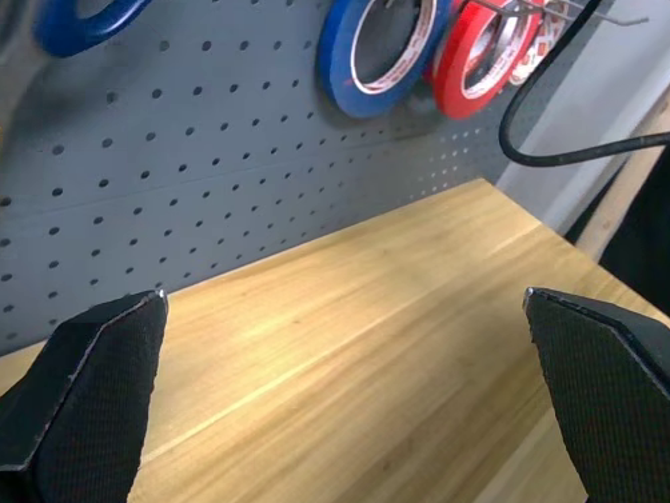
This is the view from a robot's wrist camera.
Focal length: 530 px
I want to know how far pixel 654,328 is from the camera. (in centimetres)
Pixel 654,328 is at a depth of 8.0 centimetres.
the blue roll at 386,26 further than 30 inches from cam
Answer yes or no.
no
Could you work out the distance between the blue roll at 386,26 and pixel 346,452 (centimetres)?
Measured point to point, the blue roll at 386,26 and pixel 346,452 are 27.1 centimetres apart.
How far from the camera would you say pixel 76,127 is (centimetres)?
In camera coordinates, pixel 76,127 has a depth of 22.8 centimetres.
